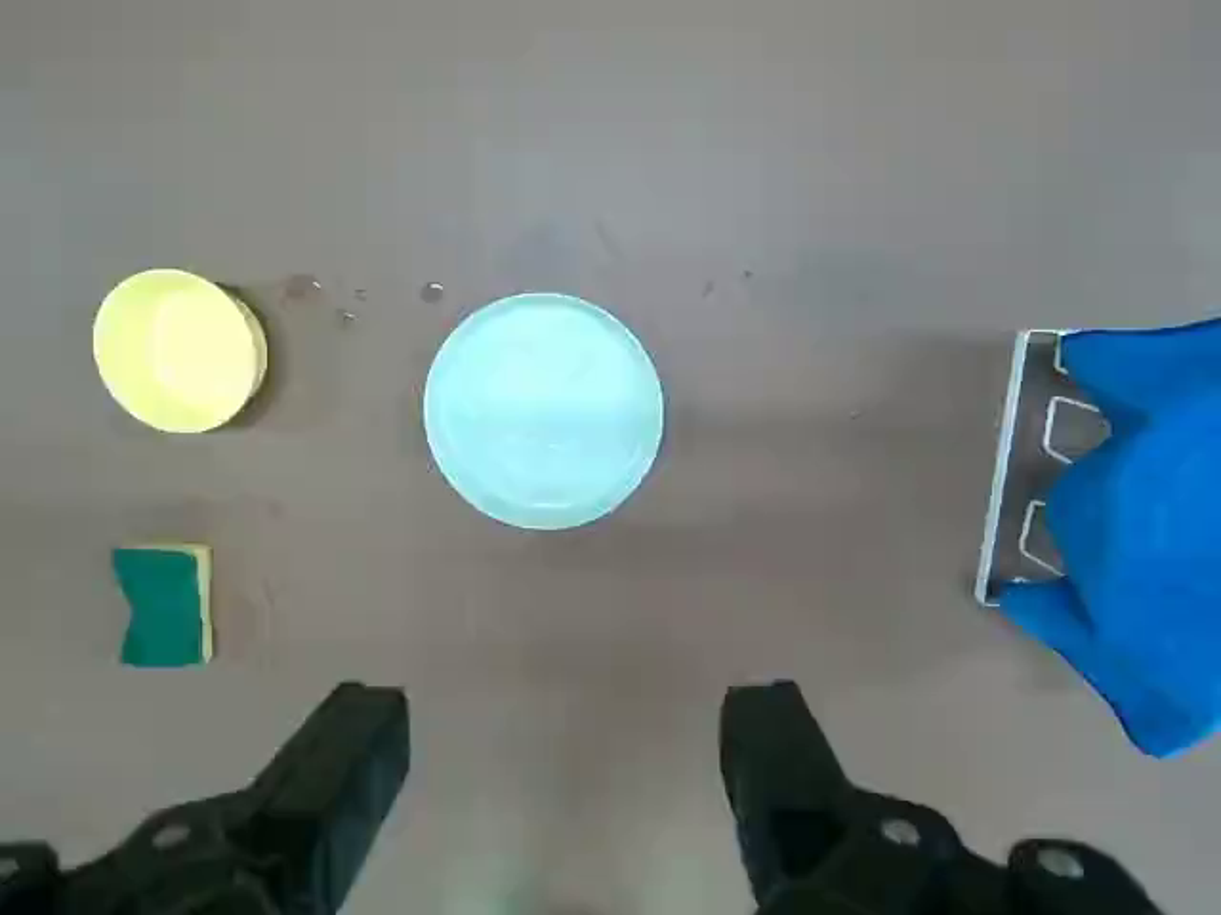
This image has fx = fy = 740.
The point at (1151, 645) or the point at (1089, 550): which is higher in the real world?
It's the point at (1151, 645).

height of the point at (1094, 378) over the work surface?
Its height is 4in.

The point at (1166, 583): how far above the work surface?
It's 7in up.

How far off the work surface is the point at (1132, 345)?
It's 5in up.

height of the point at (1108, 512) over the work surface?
Its height is 6in.

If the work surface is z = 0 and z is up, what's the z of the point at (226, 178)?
Its height is 0in.

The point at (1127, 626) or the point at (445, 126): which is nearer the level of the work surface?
The point at (445, 126) is lower.

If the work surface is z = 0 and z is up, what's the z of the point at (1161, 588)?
It's 7in up.

